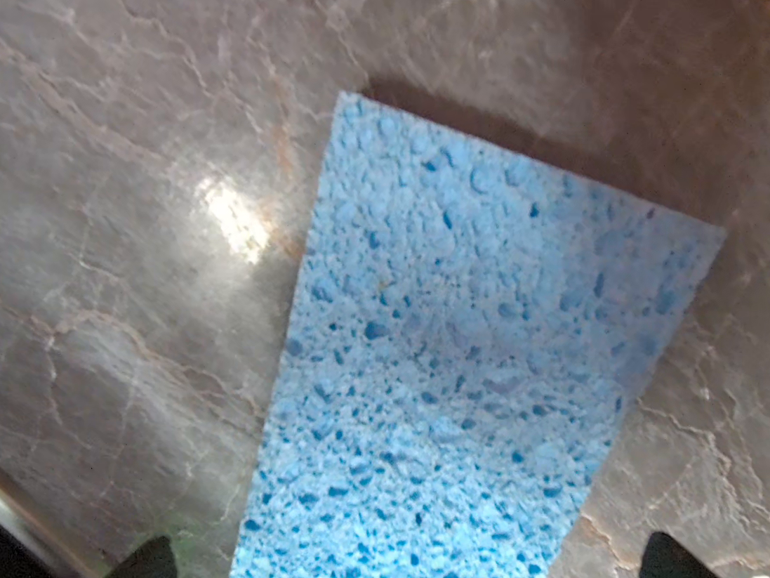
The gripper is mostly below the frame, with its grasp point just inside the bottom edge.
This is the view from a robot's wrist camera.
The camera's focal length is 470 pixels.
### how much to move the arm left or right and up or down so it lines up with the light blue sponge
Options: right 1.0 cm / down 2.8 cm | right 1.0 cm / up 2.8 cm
right 1.0 cm / up 2.8 cm

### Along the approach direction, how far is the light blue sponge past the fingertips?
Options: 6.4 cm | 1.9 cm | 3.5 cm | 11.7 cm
1.9 cm

